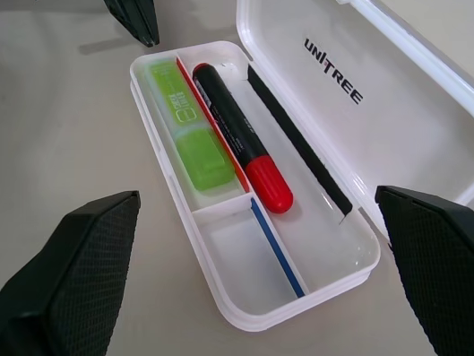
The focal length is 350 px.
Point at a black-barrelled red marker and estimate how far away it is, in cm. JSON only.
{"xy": [239, 137], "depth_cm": 22.6}
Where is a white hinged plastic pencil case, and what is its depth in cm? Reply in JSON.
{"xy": [277, 308], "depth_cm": 17.7}
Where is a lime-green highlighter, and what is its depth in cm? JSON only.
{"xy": [185, 125], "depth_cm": 23.7}
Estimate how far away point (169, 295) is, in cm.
18.0
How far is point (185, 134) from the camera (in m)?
0.232
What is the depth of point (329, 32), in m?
0.193
